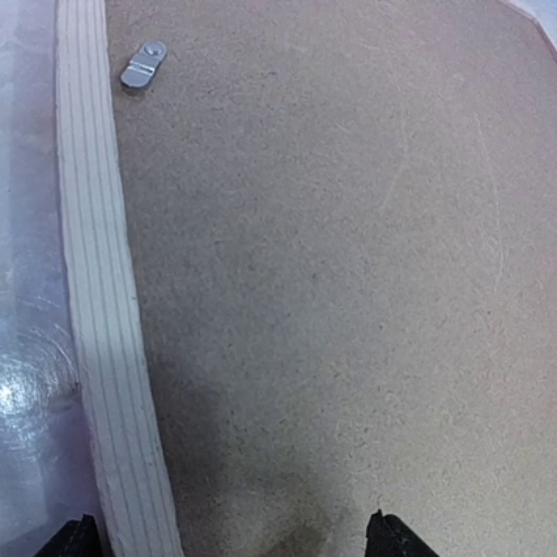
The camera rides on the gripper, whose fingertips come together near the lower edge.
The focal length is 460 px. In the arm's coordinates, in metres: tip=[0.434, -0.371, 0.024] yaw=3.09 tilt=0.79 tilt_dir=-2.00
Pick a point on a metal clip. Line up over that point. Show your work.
Metal clip: pixel (139, 72)
Going straight down, the gripper lands at: (222, 538)
Offset right in the image ≈ -0.025 m
Offset up in the image ≈ 0.126 m
Image right, in the arm's axes = (cos(yaw), sin(yaw)) = (cos(3.09), sin(3.09)) = (-0.999, 0.052)
Image up, in the arm's axes = (-sin(yaw), cos(yaw)) = (-0.052, -0.999)
Move = offset right · image right + offset up · image up = -0.025 · (-0.999, 0.052) + 0.126 · (-0.052, -0.999) = (0.018, -0.127) m
Goal = tip + move = (0.434, -0.371) + (0.018, -0.127) = (0.452, -0.498) m
Length of the move = √(0.018² + (-0.127)²) = 0.128 m
Lined up already (within 0.02 m)? 0.128 ≥ 0.02, so no
